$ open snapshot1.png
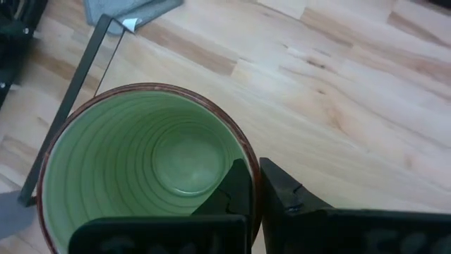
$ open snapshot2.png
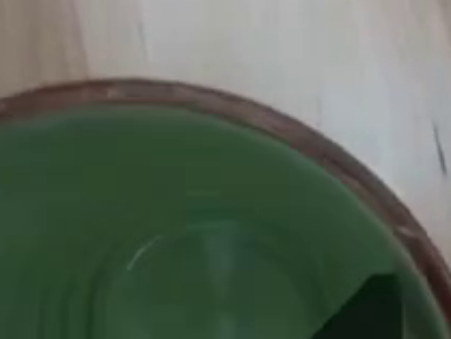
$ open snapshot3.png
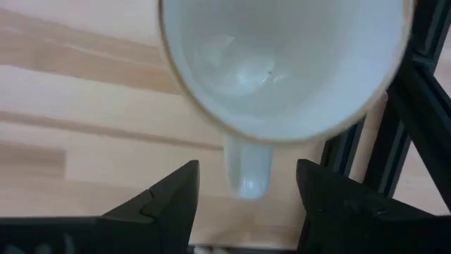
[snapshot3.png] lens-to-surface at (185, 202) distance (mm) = 82
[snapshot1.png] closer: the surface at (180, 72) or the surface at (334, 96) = surface at (180, 72)
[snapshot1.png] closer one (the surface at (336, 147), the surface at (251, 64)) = surface at (336, 147)
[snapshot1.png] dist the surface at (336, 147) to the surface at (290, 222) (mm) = 174
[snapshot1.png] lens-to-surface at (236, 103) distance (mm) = 225
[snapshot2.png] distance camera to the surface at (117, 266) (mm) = 152
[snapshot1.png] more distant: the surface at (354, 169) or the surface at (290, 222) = surface at (354, 169)
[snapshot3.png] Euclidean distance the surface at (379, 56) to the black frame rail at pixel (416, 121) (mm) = 77
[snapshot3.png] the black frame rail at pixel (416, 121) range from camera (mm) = 141
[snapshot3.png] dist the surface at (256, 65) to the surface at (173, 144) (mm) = 100
